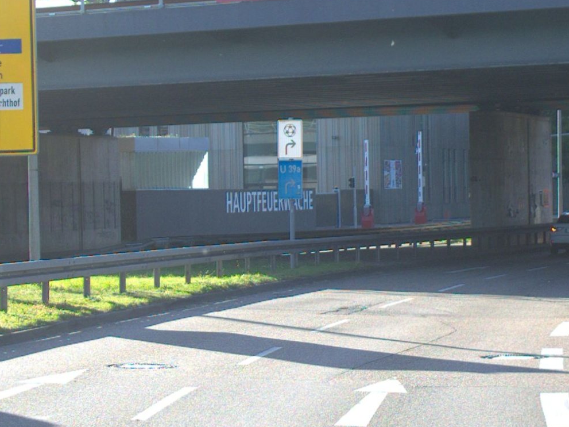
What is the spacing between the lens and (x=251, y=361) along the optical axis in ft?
75.1

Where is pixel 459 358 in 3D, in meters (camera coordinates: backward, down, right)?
(-24.17, 1.77, 2.15)

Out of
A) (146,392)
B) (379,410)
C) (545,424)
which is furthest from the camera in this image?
(146,392)

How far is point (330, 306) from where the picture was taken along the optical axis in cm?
3531

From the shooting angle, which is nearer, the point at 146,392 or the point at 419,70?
the point at 146,392

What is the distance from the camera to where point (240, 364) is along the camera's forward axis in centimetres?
2237

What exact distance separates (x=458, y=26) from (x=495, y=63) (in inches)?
55.3

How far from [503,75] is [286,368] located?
2848cm

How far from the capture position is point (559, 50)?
4824 cm

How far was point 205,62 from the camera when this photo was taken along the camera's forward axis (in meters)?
53.1

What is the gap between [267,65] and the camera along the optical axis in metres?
52.1

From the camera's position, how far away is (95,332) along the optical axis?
26989mm

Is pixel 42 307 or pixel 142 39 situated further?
pixel 142 39

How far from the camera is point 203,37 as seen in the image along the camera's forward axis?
166 feet

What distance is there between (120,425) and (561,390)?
547 centimetres

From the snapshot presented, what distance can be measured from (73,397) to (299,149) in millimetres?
28387

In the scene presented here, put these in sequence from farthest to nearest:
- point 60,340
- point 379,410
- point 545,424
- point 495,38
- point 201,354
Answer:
point 495,38 → point 60,340 → point 201,354 → point 379,410 → point 545,424

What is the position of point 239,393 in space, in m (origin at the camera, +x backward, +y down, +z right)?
(-18.71, 1.70, -0.43)

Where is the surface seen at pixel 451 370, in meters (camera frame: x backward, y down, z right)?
(-21.87, 1.74, 1.85)

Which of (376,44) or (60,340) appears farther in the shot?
(376,44)

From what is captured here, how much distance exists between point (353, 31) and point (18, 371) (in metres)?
31.2

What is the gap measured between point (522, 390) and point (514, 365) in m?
3.84

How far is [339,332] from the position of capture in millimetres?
28376
